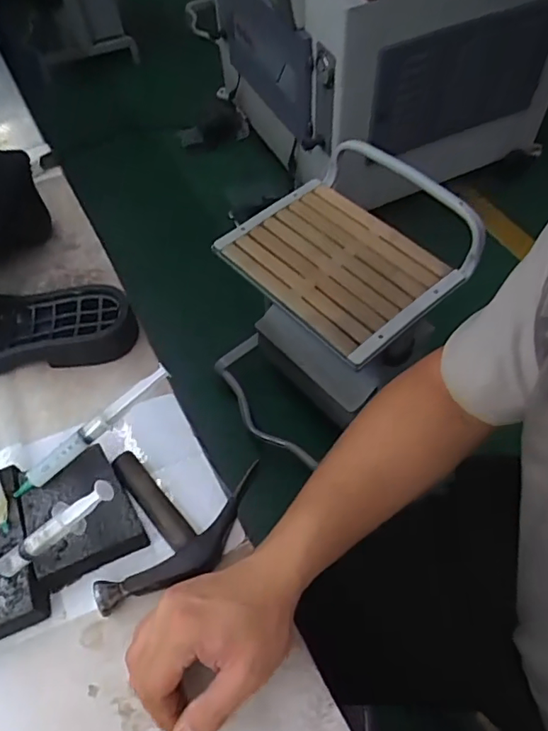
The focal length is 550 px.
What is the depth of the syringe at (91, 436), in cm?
47.6
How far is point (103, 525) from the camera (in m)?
0.457
